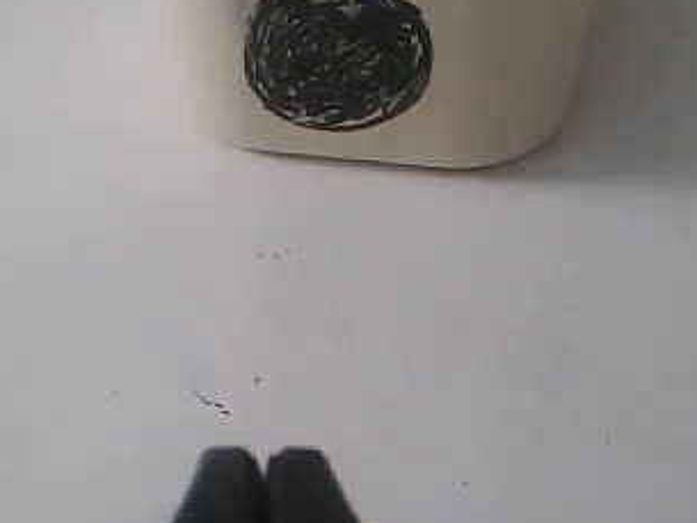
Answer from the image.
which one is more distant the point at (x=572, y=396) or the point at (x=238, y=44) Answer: I'd go with the point at (x=238, y=44).
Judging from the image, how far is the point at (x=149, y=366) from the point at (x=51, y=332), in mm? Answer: 37mm
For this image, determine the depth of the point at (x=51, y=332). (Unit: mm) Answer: Maybe 356mm.
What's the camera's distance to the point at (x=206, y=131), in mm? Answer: Close to 437mm.
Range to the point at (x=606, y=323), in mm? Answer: Roughly 364mm from the viewpoint.
